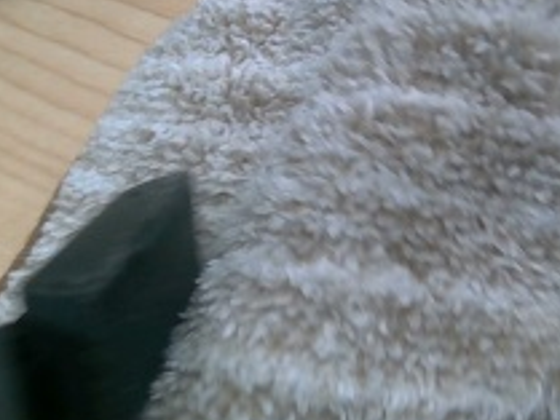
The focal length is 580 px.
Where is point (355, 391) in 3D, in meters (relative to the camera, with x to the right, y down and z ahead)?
(0.010, 0.024, 0.077)

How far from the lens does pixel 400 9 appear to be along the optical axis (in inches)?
3.54

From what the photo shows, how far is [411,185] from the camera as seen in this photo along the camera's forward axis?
84 millimetres

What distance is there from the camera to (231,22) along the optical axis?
0.10 metres

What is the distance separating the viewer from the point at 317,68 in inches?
3.70

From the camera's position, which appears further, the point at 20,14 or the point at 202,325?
the point at 20,14

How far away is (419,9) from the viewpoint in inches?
3.51

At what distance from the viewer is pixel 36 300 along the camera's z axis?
0.07 m

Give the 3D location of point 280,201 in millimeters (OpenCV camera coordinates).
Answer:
(0, -1, 91)

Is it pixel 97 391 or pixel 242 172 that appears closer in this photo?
pixel 97 391

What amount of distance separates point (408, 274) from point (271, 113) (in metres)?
0.03

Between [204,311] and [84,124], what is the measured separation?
0.230 feet

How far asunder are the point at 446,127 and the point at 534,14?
2.5cm

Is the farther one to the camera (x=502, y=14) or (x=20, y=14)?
(x=20, y=14)

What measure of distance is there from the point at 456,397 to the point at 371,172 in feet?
0.11

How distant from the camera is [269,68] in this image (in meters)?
0.10

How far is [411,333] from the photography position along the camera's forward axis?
0.08 meters

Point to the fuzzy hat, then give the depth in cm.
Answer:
(553, 84), 8.4 cm
